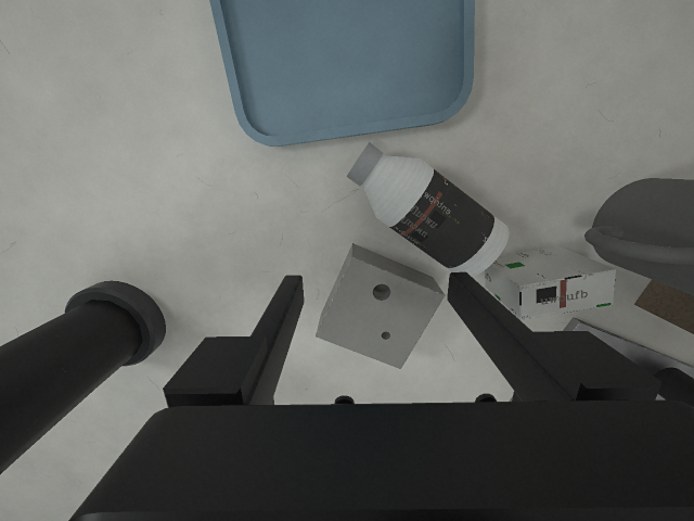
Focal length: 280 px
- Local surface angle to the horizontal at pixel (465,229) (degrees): 11
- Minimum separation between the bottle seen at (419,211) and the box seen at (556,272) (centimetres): 2
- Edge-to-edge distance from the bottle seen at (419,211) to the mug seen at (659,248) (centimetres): 6
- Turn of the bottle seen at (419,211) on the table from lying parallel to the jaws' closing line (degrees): 36
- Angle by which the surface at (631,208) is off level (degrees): 90
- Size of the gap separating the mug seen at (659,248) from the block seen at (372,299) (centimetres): 11
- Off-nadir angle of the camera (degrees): 19
